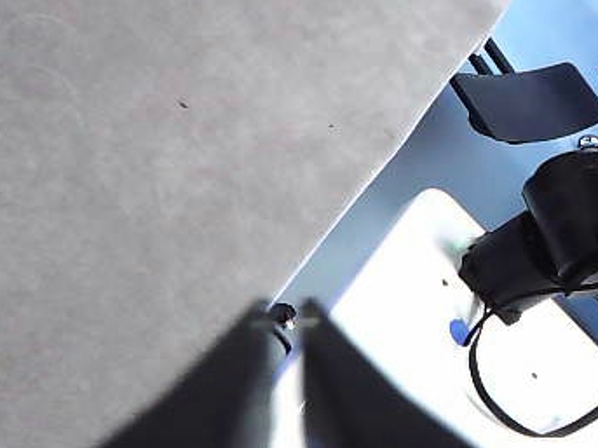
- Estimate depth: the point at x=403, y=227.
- about 56.7 cm
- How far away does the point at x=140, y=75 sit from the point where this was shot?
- about 50.1 cm
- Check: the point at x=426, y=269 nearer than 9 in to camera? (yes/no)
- no
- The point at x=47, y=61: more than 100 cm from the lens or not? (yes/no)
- no
